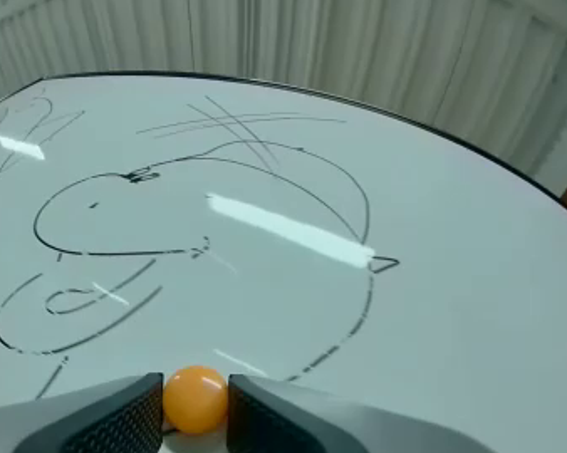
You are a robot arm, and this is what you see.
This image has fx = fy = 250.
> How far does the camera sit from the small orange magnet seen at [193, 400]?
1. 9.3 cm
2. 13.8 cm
1.
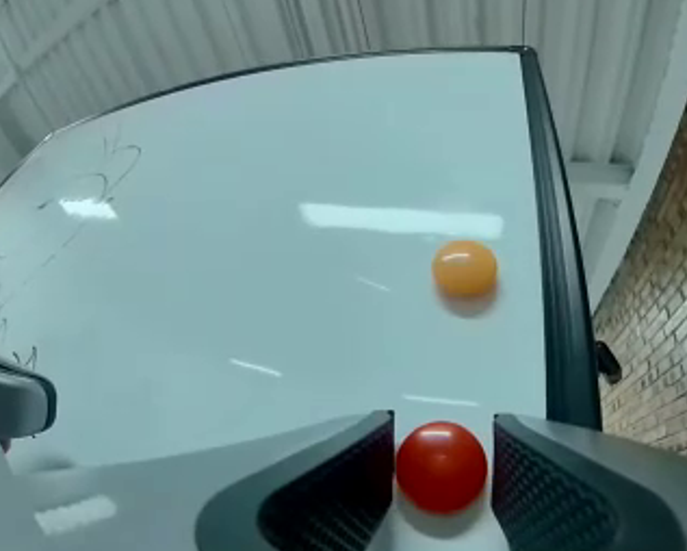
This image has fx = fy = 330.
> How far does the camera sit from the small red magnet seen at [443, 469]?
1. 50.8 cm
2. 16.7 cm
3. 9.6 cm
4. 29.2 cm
3.
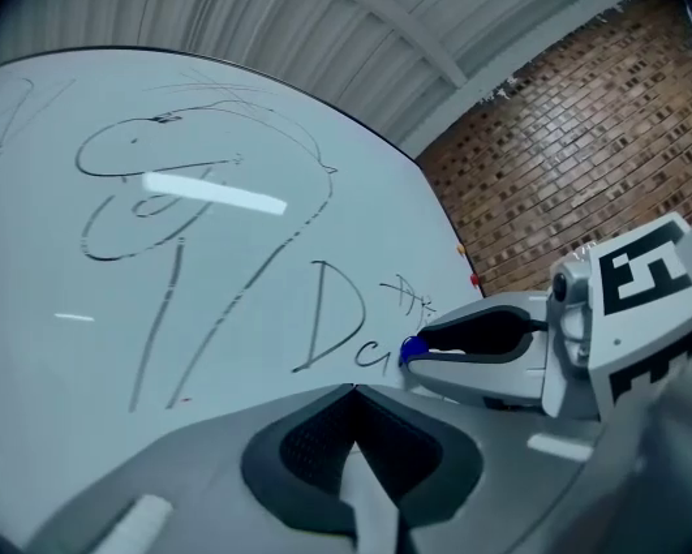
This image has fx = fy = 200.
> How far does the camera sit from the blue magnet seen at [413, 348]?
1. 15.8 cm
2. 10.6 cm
1.
